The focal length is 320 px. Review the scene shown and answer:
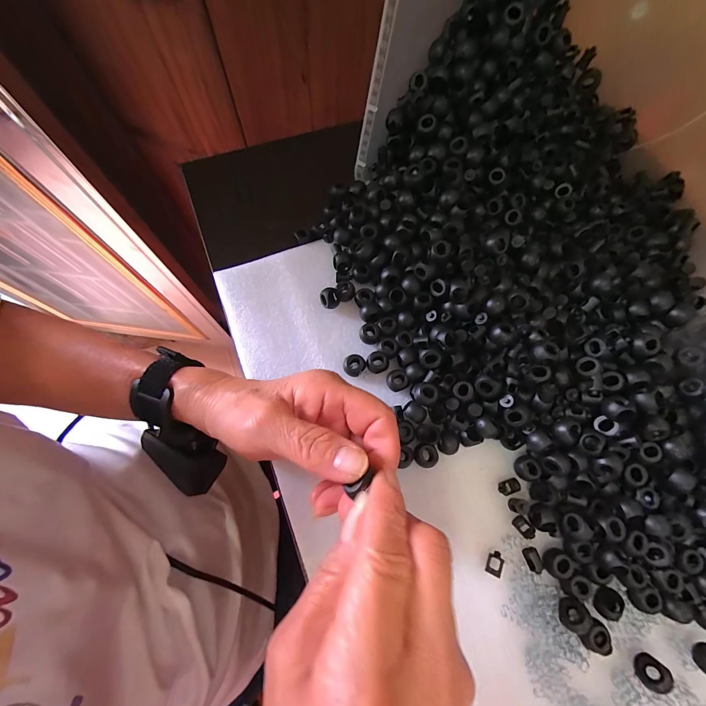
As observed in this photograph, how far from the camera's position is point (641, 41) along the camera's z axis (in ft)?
1.119

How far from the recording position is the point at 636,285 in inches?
9.61

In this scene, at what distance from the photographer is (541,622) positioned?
0.205 meters

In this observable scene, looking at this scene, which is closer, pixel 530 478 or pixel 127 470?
pixel 530 478

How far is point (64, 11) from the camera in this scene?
0.328 meters

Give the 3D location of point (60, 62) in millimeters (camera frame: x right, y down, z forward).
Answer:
(-334, -331, 362)

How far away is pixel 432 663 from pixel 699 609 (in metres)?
0.236

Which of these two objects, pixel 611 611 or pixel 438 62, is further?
pixel 438 62

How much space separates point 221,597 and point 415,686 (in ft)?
0.886

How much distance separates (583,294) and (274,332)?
0.816ft

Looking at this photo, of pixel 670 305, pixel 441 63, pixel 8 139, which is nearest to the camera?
pixel 670 305

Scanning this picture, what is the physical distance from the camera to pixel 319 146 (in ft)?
1.133

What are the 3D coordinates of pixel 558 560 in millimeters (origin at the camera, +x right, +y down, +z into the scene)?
(136, 138, 210)

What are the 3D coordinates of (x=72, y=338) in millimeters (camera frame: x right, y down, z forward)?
(-205, -11, 233)

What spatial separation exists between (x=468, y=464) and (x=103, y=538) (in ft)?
0.879

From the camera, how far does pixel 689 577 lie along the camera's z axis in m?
0.214

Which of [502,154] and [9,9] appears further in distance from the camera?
[9,9]

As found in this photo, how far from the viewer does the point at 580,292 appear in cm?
24.9

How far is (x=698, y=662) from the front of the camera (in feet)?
0.653

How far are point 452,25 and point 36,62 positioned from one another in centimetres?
44.8

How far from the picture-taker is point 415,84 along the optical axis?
10.35 inches

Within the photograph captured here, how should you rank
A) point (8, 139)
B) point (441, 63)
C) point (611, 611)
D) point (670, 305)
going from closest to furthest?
point (611, 611)
point (670, 305)
point (441, 63)
point (8, 139)

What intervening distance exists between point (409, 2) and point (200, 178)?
0.857 feet
